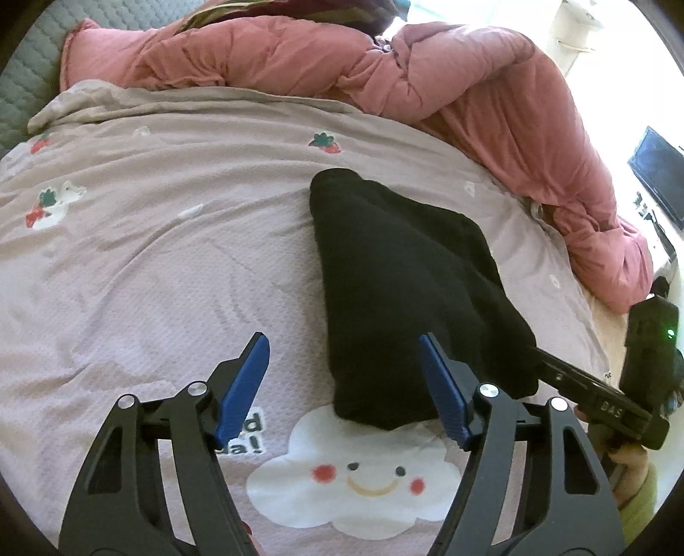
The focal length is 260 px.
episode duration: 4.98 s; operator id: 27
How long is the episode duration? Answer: The episode duration is 4.98 s.
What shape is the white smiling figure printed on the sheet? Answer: It is shaped like a puffy cloud with rounded, scalloped edges.
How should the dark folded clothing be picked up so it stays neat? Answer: Grip all layers together and lift slowly.
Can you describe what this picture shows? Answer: A gripper with two blue-padded fingers is over a bed, where a folded dark piece of clothing lies on a pale printed sheet near a bunched-up pink quilt.
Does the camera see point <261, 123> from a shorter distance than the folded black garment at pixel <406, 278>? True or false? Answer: false
